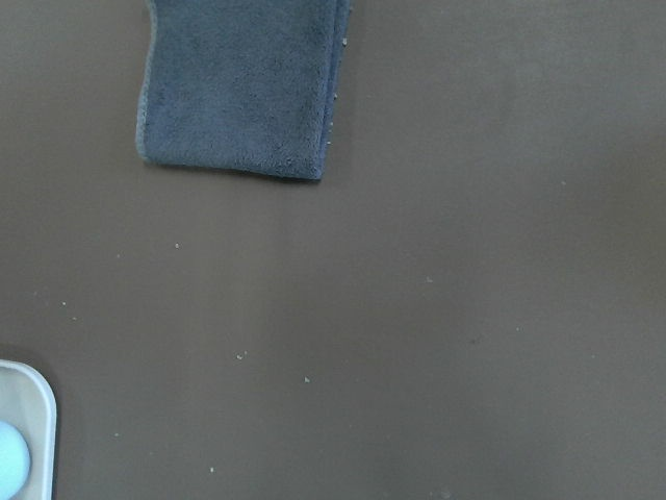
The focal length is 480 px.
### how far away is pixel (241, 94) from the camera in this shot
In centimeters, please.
Approximately 30.2 cm.

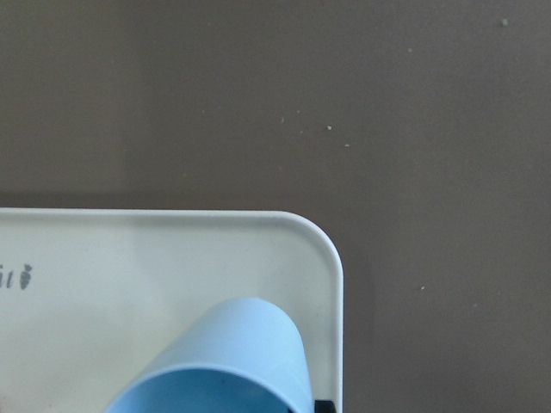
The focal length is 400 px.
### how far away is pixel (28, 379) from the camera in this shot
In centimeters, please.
Approximately 25.7 cm.

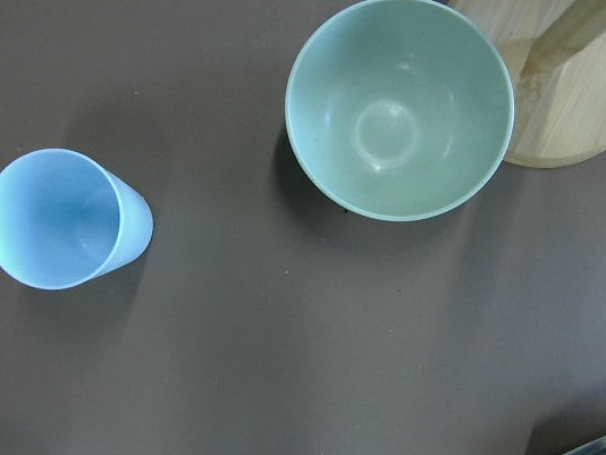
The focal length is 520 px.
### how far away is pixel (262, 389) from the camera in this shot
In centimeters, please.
Approximately 36.0 cm.

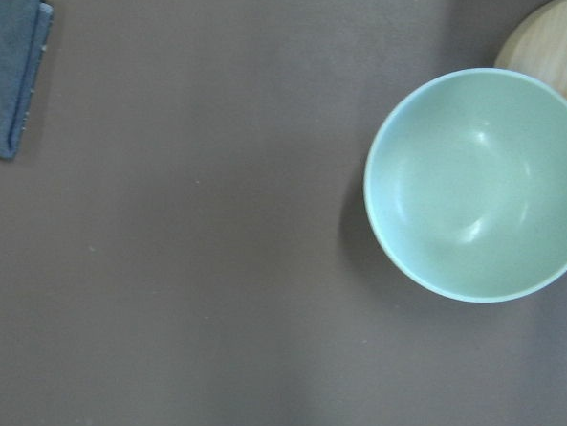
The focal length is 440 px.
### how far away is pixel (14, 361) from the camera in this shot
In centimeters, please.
Approximately 32.6 cm.

